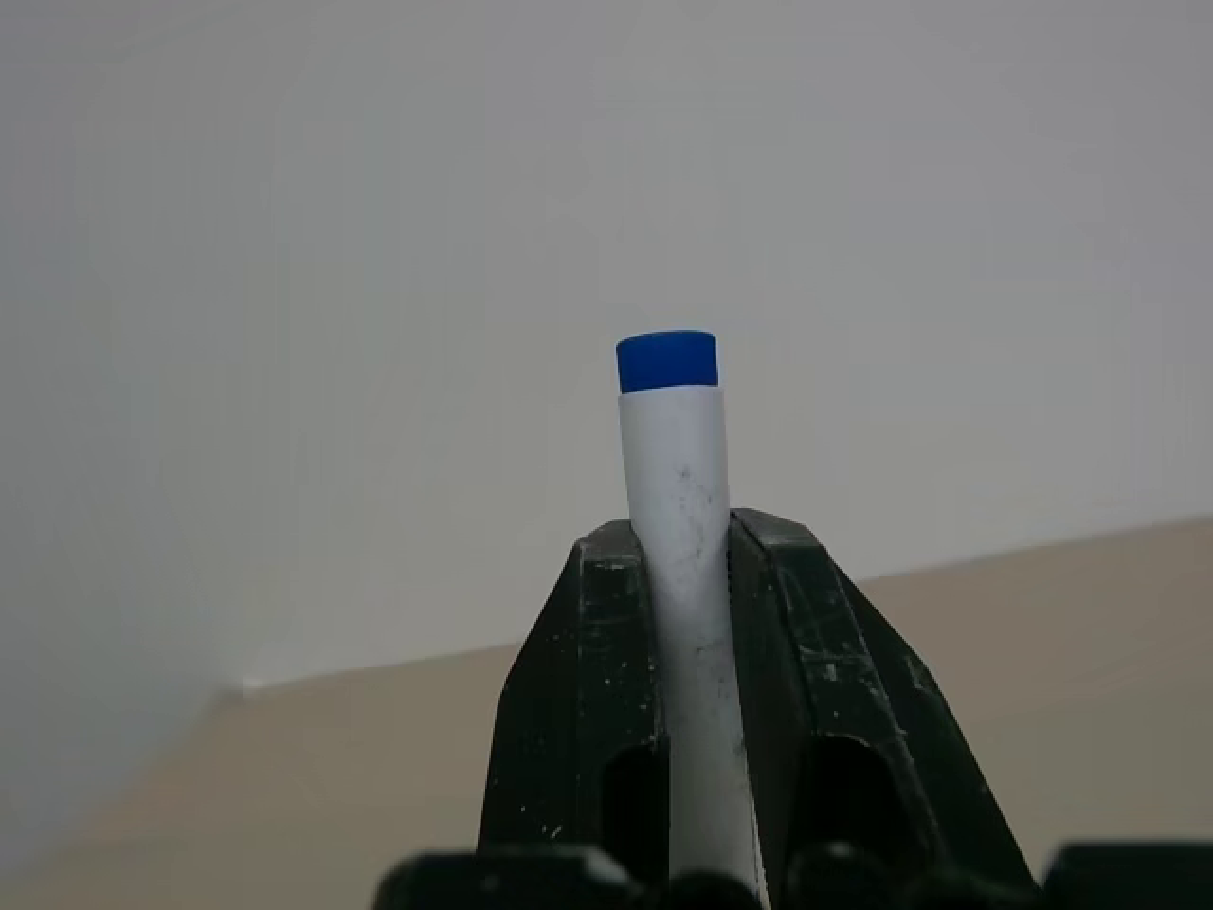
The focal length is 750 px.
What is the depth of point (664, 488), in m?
0.089
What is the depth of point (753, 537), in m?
0.083
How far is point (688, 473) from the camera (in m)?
0.089
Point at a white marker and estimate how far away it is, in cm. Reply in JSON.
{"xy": [671, 408], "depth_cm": 8.9}
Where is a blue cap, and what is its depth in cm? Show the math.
Pixel: (658, 359)
Opposite edges: (619, 364), (715, 356)
Size in the image = √((715 - 619)² + (364 - 356)²) = 96 px
Real size ≈ 1.2 cm
Depth = focal length · real size / size in the image = 750 · 1.2 / 96 = 9.4 cm
